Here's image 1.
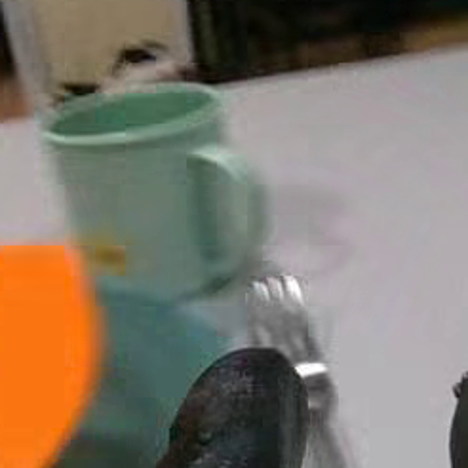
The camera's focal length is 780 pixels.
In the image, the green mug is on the left.
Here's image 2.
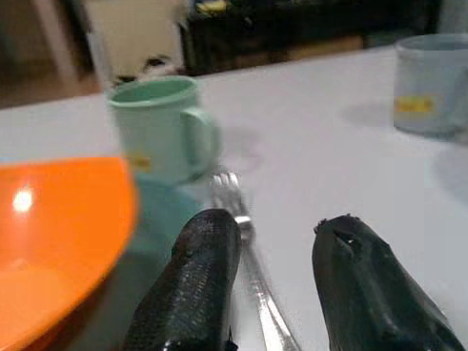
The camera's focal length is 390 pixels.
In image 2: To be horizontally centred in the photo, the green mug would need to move right.
